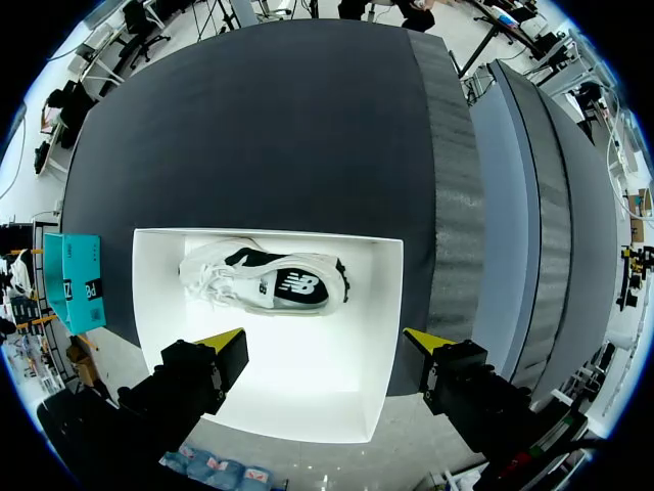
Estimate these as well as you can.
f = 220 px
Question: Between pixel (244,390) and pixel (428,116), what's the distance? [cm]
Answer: 68.5 centimetres.

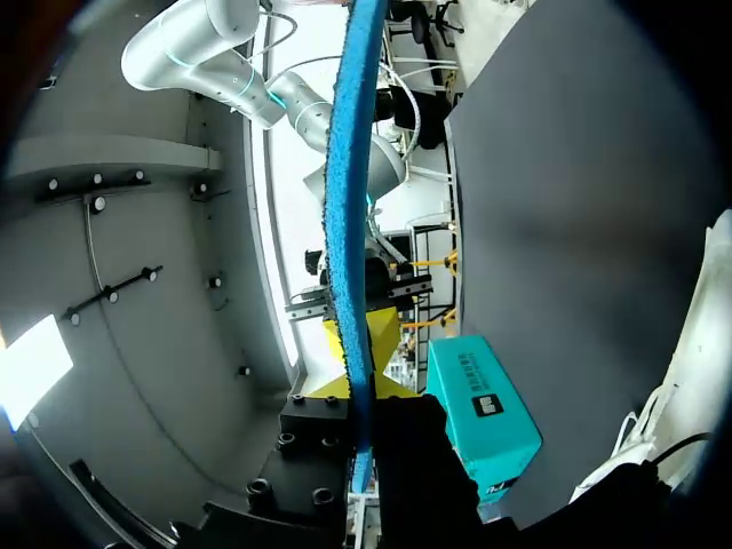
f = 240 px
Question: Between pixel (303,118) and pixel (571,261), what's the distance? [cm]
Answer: 50.6 centimetres.

